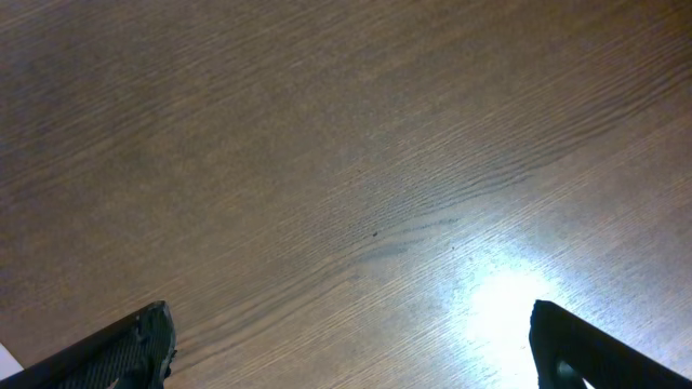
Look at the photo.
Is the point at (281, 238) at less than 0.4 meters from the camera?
yes

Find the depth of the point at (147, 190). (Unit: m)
~0.255 meters

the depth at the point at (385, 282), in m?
~0.285 meters

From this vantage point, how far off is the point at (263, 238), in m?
~0.269 meters

